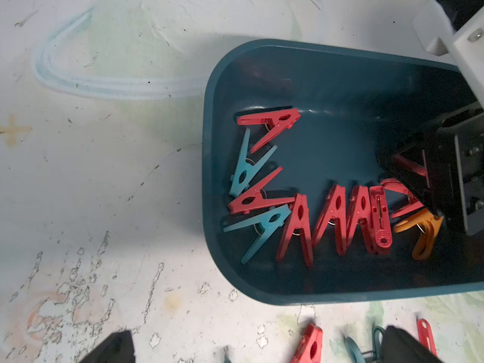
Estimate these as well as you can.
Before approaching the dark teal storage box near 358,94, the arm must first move 0.091 meters right and 0.044 meters up.
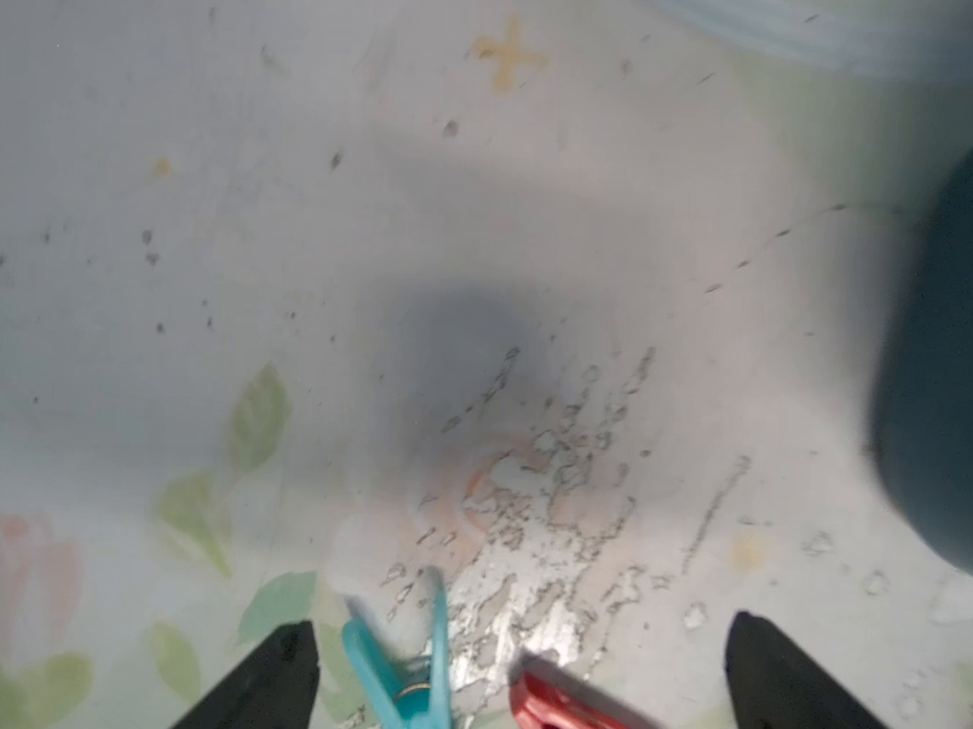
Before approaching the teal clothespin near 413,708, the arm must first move 0.033 meters left and 0.070 meters down.
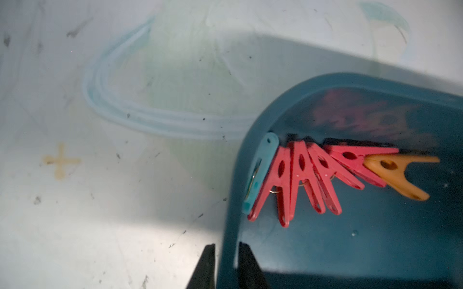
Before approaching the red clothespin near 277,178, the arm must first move 0.037 meters right and 0.019 meters up.
